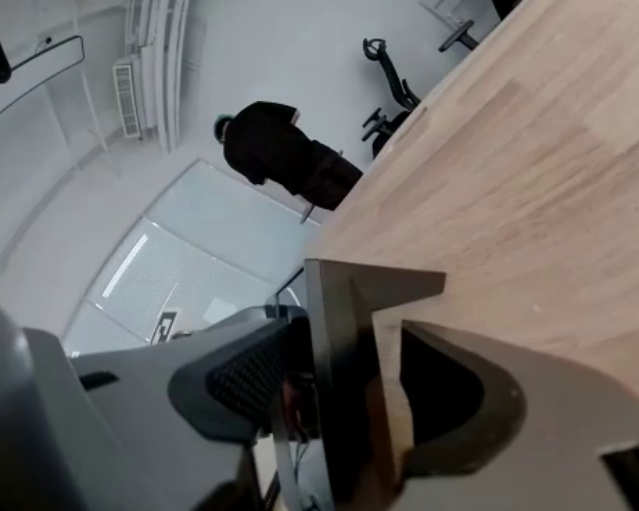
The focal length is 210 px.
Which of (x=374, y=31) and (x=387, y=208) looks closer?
(x=387, y=208)

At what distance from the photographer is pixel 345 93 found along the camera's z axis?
1.575 meters

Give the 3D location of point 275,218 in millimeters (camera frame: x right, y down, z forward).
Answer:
(-597, -490, 2757)

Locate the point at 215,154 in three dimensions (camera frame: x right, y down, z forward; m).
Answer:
(-1.496, -1.369, 2.599)

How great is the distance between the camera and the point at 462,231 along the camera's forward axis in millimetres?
140

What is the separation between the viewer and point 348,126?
1.834 metres

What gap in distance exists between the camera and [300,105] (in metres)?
1.802

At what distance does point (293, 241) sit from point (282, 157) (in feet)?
5.352

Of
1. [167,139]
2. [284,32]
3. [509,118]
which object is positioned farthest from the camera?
[167,139]

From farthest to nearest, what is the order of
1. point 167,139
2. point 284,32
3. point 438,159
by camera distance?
point 167,139
point 284,32
point 438,159

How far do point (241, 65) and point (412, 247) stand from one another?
2.542 m

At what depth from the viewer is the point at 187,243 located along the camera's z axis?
2.184 metres

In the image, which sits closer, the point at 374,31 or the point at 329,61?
the point at 374,31

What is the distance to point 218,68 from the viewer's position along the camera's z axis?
5.430ft

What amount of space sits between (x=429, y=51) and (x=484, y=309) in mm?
2045

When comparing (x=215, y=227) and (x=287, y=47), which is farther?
(x=215, y=227)

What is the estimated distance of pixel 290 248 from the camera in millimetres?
2709

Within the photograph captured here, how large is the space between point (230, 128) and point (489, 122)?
4.626 feet

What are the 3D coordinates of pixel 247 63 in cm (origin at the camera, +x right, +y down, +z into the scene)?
(-79.1, -190.2, 155.1)

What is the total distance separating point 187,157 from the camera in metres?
2.459

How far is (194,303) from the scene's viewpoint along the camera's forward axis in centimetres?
203.1

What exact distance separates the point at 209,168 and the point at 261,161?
6.231 feet

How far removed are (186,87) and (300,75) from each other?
1.620 metres
